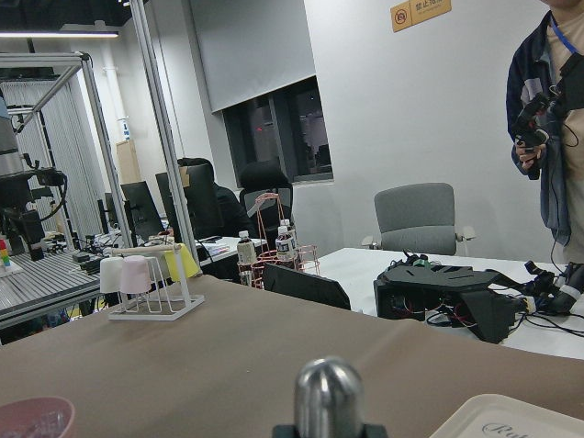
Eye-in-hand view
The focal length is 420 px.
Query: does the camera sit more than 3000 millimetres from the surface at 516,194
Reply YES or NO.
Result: NO
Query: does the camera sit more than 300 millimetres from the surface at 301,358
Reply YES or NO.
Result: YES
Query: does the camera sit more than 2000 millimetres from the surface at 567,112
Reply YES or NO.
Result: NO
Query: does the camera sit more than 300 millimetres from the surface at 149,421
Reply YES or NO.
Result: YES
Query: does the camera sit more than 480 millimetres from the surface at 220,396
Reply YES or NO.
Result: YES
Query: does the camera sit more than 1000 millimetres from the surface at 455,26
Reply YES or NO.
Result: YES
